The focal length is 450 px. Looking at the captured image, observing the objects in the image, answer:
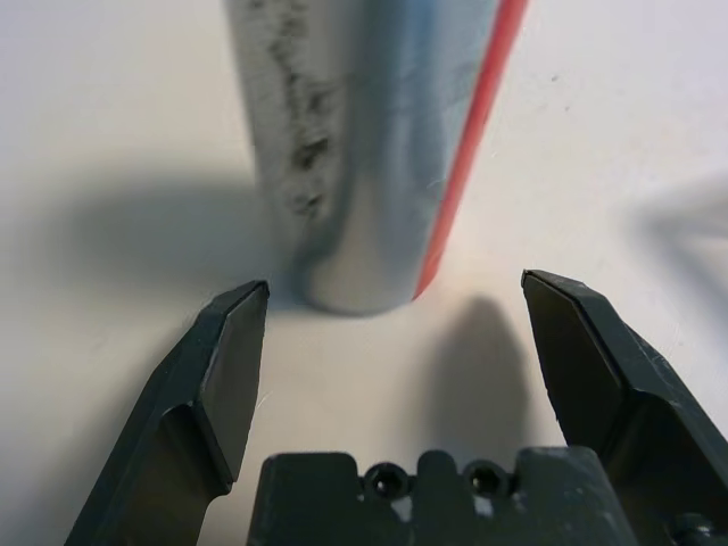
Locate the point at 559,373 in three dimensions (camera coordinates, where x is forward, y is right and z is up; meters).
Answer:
(0.102, 0.044, -0.022)

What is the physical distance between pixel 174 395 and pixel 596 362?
0.255 ft

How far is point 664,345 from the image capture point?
0.132 m

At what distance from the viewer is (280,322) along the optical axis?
13.3 centimetres

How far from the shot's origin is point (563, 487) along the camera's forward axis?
61mm

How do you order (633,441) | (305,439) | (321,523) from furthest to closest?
(305,439), (633,441), (321,523)

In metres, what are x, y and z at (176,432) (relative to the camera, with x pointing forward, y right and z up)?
(0.076, -0.032, -0.027)

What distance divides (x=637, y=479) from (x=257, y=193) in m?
0.133

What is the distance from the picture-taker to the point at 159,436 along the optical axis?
0.072 meters

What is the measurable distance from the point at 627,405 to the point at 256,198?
0.125 m

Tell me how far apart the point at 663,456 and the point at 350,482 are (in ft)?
0.173

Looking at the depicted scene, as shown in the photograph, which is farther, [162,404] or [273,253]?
[273,253]

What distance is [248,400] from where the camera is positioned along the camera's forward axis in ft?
0.334

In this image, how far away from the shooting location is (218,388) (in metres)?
0.085

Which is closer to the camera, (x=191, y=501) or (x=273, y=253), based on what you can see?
(x=191, y=501)

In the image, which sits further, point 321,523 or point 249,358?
point 249,358

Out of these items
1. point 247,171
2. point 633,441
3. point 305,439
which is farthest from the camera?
point 247,171

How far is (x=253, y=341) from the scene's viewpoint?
0.109 m

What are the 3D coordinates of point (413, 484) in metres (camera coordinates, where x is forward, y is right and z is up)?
(0.062, 0.007, -0.029)

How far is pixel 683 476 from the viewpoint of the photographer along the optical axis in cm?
6.9

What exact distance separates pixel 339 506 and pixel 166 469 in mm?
32

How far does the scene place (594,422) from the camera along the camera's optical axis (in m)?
0.086
